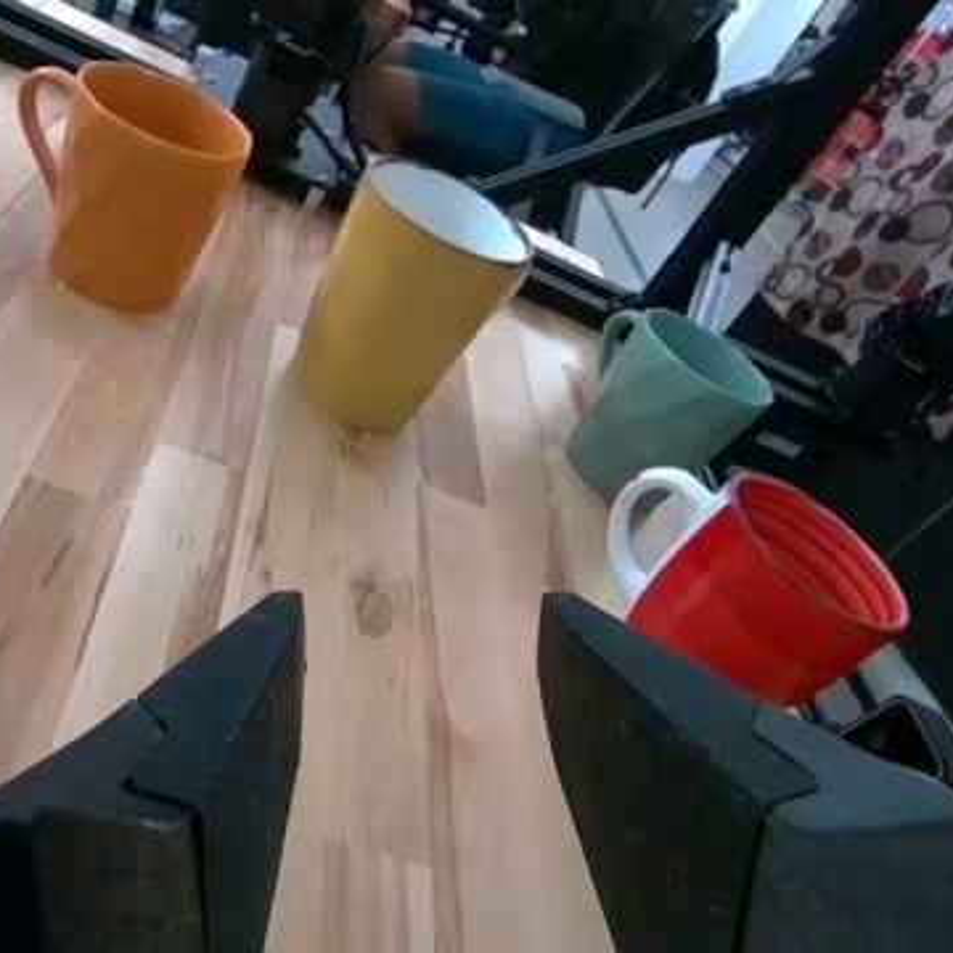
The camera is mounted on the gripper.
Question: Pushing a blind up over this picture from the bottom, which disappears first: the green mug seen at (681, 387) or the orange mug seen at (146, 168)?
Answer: the green mug

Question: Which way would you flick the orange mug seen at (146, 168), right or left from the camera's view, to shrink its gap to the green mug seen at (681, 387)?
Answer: right

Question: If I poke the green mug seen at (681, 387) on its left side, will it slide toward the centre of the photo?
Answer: no

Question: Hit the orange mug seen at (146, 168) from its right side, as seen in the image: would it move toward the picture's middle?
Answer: no

